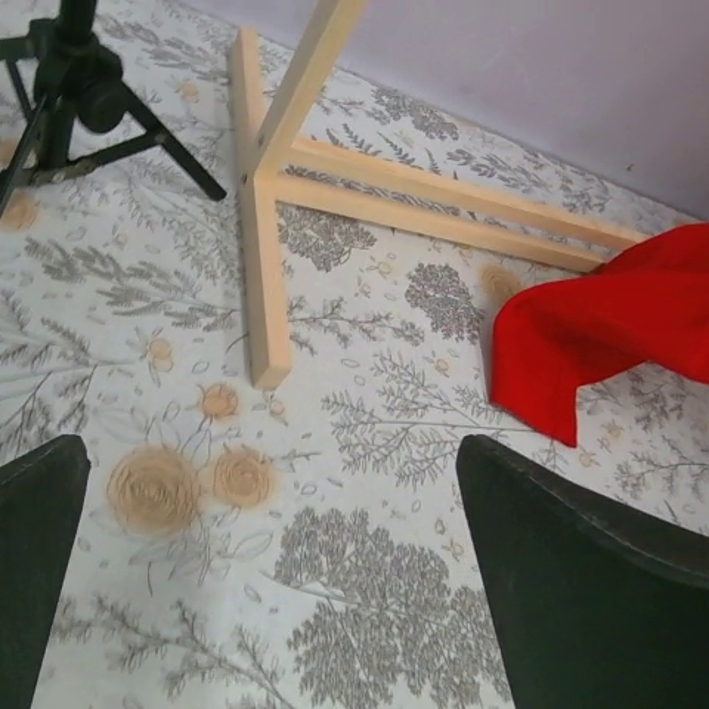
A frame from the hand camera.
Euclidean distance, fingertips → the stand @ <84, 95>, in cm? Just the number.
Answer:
18.8
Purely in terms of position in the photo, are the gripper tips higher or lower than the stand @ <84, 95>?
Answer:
lower
